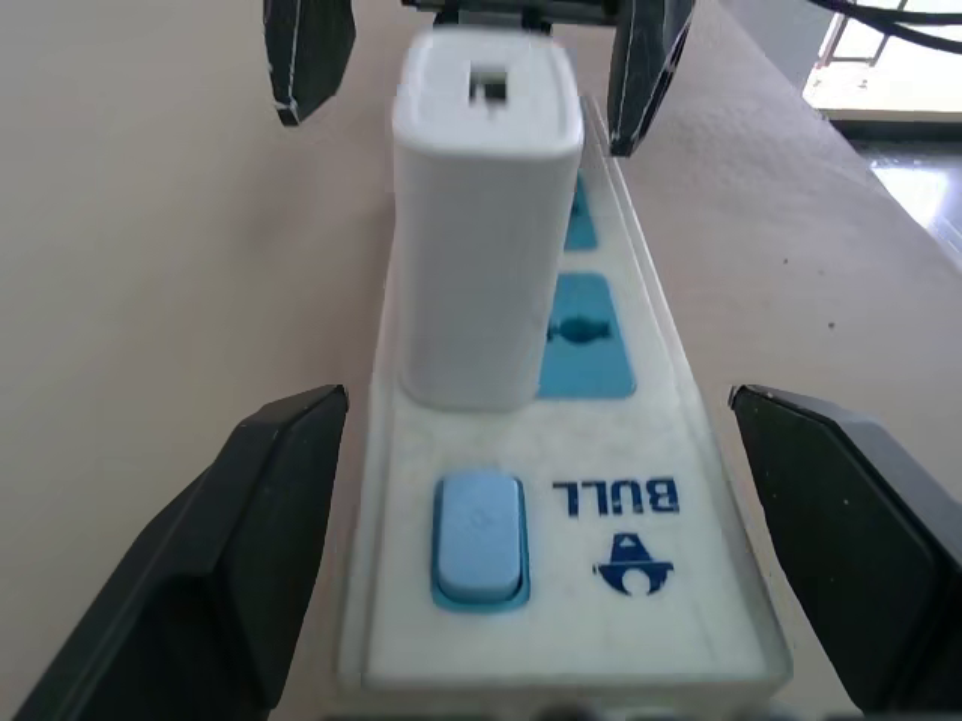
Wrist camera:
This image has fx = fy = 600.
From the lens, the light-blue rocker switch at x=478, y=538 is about 0.08 m away.
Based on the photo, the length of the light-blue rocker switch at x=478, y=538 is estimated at 0.02 m.
